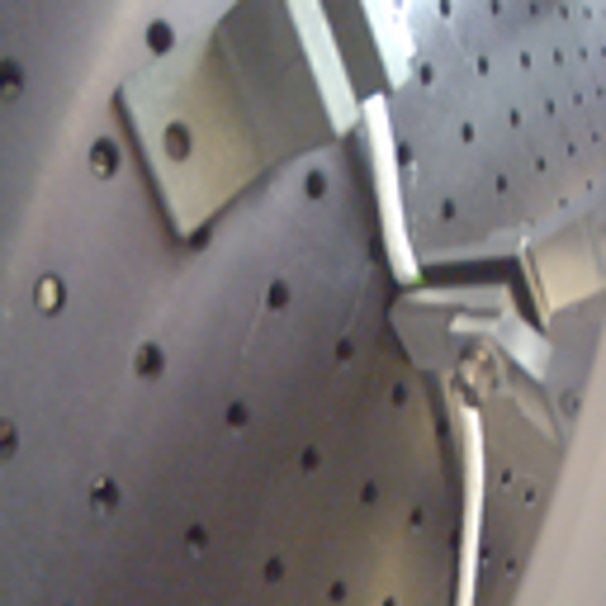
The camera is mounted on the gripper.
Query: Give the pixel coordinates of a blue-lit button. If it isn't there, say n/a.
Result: n/a
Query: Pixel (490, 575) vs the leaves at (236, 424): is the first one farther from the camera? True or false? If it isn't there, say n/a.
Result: n/a
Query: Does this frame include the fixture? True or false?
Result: true
